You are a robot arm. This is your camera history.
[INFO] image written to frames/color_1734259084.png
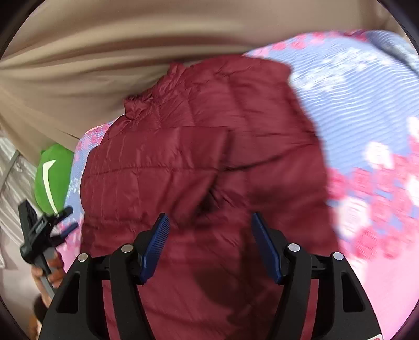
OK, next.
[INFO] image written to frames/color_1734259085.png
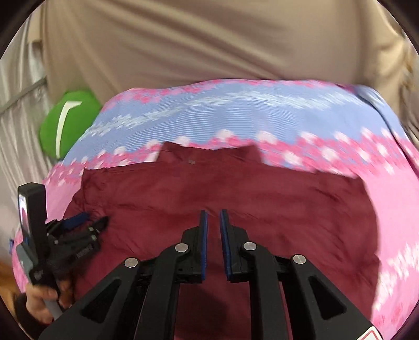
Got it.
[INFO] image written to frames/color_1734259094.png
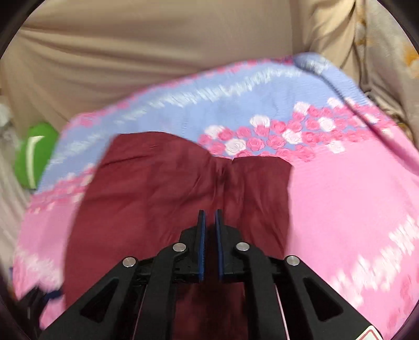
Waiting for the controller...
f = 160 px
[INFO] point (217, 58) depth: 0.405 m
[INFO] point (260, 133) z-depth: 0.279 m
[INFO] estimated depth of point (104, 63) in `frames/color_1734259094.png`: 0.344 m
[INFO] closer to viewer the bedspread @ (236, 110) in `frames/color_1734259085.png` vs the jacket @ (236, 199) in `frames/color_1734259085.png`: the jacket
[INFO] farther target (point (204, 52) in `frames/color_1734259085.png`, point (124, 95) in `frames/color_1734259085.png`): point (124, 95) in `frames/color_1734259085.png`
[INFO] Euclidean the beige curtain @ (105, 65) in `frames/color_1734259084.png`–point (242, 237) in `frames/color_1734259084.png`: 0.385 m
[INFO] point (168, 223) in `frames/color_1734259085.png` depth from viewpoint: 0.177 m
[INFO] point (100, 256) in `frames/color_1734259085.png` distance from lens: 0.168 m
